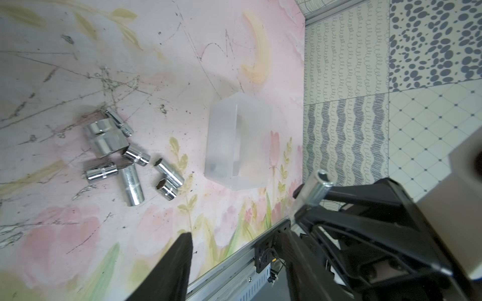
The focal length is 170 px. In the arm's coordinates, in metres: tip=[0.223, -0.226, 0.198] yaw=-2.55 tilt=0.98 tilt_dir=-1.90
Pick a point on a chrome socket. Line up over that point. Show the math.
Chrome socket: pixel (104, 170)
Where the gripper would land: (132, 198)
Offset right in the picture ~ -0.028 m
Offset up in the picture ~ 0.032 m
Picture right, in the arm's axes = (cos(yaw), sin(yaw)) = (cos(-2.55), sin(-2.55)) = (-0.830, -0.558)
Picture up, in the arm's axes = (-sin(yaw), cos(yaw)) = (0.558, -0.830)
Move = offset right * picture right + offset up * picture up = -0.028 * (-0.830, -0.558) + 0.032 * (0.558, -0.830) = (0.041, -0.011) m
Goal = tip + move = (0.223, -0.226) + (0.041, -0.011) = (0.264, -0.237) m
Length of the move = sqrt(0.041**2 + (-0.011)**2) = 0.042 m
Lined up before moving (within 0.02 m)? 0.042 >= 0.02, so no
